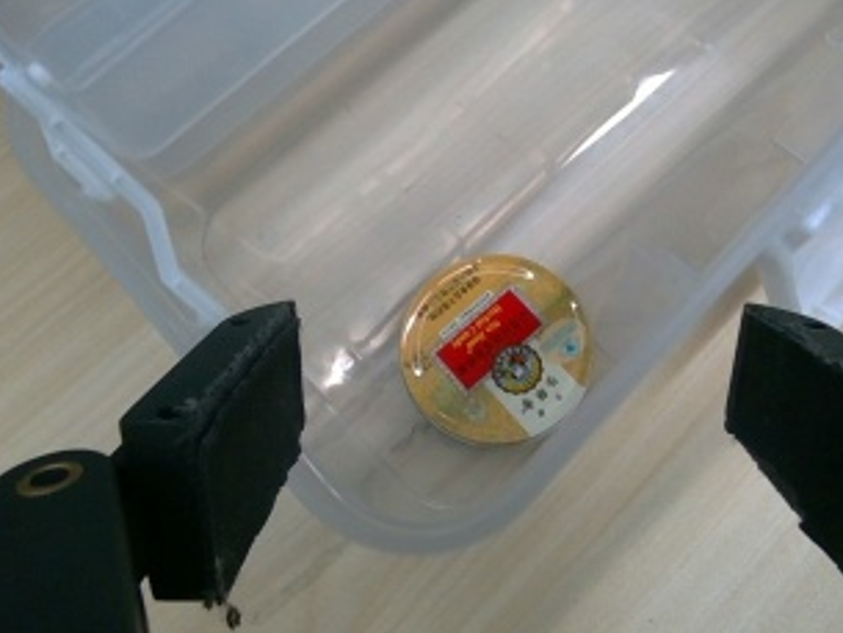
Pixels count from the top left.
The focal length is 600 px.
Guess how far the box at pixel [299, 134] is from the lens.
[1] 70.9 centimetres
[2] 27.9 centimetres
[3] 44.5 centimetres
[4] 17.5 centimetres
[2] 27.9 centimetres
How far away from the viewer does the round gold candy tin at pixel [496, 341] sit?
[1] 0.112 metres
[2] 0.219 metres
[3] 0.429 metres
[2] 0.219 metres
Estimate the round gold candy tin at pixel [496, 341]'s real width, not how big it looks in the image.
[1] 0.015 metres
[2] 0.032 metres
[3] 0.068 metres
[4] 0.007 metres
[3] 0.068 metres
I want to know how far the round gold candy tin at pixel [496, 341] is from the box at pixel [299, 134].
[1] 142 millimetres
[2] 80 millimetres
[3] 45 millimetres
[1] 142 millimetres
